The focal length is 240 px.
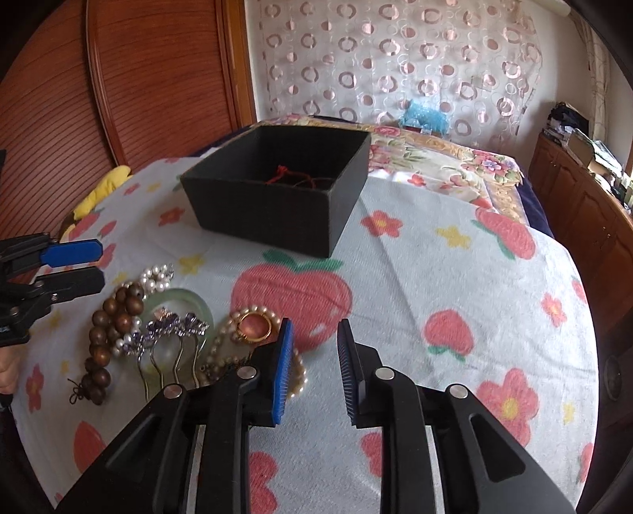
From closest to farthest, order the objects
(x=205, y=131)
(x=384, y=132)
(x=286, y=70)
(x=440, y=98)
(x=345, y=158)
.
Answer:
(x=345, y=158), (x=205, y=131), (x=384, y=132), (x=440, y=98), (x=286, y=70)

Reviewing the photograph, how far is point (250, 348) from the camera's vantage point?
13.2 centimetres

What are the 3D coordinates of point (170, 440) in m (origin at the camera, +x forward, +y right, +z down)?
(0.044, -0.039, 0.047)

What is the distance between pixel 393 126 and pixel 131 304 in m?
2.08

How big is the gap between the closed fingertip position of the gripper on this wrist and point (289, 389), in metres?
0.03

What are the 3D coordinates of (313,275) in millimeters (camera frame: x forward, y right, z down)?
(167, -1, 6)

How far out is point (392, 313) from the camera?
0.14 metres

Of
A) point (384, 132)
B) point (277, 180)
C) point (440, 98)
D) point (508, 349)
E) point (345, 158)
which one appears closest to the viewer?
point (508, 349)

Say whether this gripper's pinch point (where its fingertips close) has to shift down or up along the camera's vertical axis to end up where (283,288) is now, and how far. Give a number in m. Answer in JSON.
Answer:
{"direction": "up", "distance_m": 0.022}

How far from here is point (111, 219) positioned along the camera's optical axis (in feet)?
0.81

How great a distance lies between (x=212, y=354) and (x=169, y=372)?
0.03 metres

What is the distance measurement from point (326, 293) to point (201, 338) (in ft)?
0.28

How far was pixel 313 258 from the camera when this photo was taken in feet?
0.58

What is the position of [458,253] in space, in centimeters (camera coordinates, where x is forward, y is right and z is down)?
(17.4, 11.6, -1.1)

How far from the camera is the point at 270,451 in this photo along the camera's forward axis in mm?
94

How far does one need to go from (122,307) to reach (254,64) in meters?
2.40

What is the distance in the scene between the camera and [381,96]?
60.03 inches

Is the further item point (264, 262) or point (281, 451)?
point (264, 262)

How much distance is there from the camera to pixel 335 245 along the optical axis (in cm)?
18.1

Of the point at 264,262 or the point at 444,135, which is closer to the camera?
the point at 264,262

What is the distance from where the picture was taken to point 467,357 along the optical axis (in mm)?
119

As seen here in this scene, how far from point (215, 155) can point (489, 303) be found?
25.8 centimetres

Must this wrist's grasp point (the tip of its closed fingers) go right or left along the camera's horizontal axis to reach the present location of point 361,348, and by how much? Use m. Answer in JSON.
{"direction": "right", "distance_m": 0.018}

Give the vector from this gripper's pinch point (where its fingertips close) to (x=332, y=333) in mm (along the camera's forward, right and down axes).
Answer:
(9, 9, 2)

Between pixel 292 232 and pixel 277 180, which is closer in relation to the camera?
pixel 292 232

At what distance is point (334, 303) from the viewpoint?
0.496 ft

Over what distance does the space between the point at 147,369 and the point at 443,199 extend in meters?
0.30
